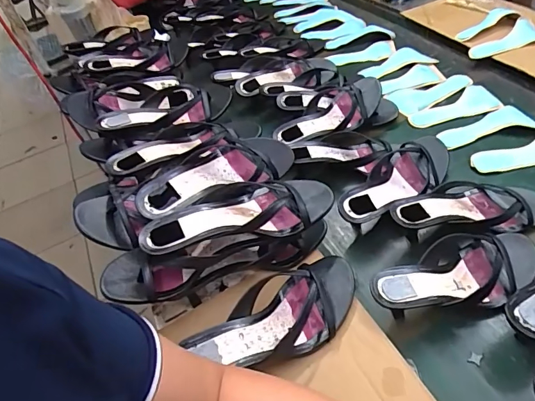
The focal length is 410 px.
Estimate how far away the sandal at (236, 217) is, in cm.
53.5
